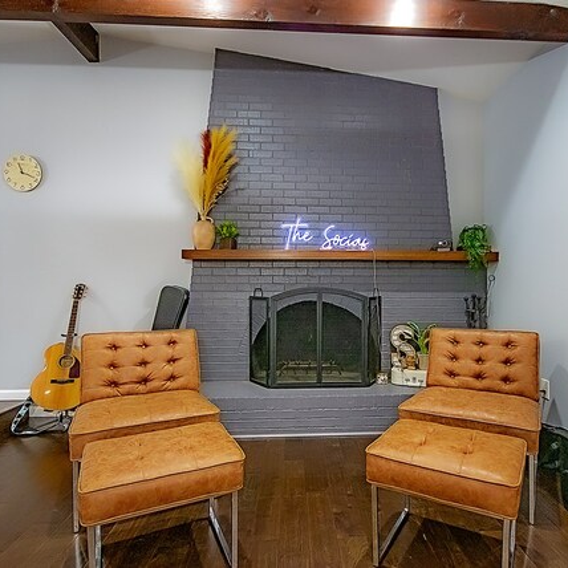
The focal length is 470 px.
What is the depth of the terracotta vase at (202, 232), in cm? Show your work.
Endpoints: (203, 219), (203, 250)
Real size ≈ 23.6 cm
Size in the image = 250 − 219 = 31 px
Distance = focal length × real size / size in the image = 470 × 23.6 / 31 = 357.8 cm
